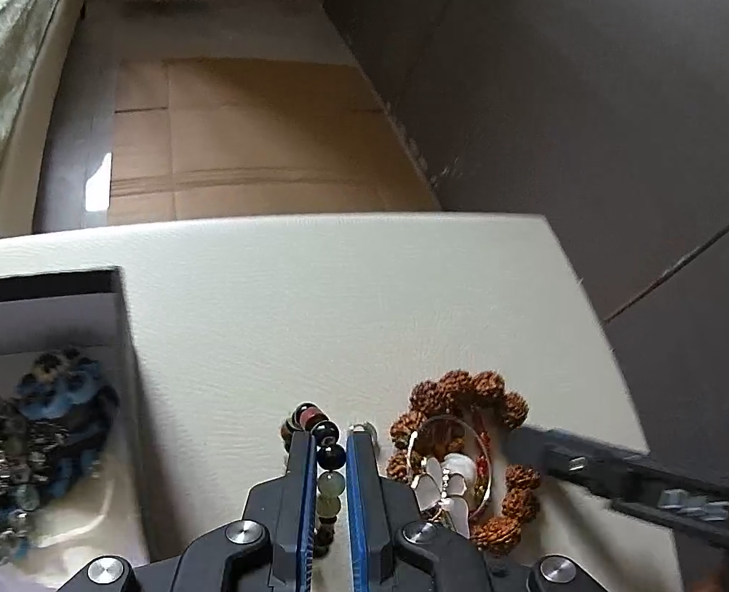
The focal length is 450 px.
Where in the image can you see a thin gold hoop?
(457, 420)

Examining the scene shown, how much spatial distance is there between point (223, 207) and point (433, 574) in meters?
0.813

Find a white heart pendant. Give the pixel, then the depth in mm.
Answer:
(454, 481), 182 mm

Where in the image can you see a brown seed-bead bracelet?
[514,483]

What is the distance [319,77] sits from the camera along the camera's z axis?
3.736 ft

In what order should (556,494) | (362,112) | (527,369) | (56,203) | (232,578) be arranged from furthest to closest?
(362,112), (56,203), (527,369), (556,494), (232,578)

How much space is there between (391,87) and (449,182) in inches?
14.25

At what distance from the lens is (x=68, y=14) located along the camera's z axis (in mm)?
692

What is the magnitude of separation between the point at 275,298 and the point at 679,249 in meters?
0.576

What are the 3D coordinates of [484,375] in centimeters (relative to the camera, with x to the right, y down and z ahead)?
(6.1, 3.9, 21.7)

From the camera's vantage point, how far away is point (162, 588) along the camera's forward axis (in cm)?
6.0

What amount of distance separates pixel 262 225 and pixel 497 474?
0.593 feet

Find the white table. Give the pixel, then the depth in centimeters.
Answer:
[252, 319], 20.7 centimeters

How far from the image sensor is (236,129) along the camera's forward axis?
0.921 metres

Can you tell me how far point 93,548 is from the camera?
0.116 metres

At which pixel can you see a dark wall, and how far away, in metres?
(652, 43), 0.482 metres

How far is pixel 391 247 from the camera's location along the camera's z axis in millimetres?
260

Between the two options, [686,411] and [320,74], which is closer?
[686,411]

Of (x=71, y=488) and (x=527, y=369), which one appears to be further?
(x=527, y=369)

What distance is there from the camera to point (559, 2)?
24.01 inches

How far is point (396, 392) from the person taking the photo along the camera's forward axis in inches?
8.43

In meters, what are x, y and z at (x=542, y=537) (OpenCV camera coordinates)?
(0.097, 0.124, 0.198)
